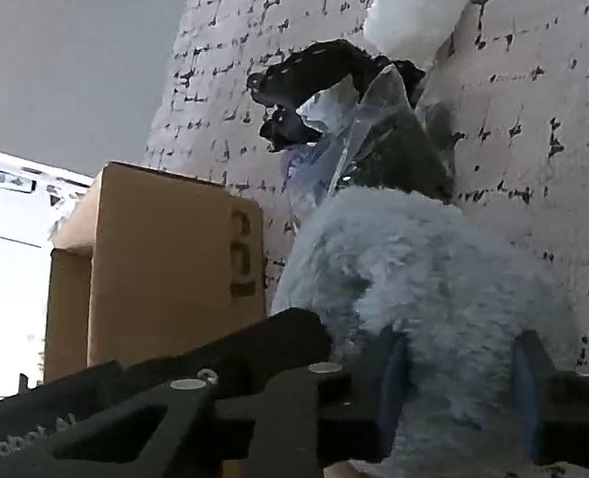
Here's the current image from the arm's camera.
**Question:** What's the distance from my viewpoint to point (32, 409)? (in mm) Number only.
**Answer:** 111

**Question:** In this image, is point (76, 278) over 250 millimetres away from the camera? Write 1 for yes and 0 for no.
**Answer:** 1

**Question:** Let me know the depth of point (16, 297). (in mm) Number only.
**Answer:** 2487

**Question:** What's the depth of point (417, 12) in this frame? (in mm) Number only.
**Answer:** 240

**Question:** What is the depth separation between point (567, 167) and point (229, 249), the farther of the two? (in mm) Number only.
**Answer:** 162

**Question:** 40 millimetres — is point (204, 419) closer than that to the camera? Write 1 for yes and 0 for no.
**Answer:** 0

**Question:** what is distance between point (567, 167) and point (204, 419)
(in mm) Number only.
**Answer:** 138

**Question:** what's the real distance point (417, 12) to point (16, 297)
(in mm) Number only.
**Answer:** 2584

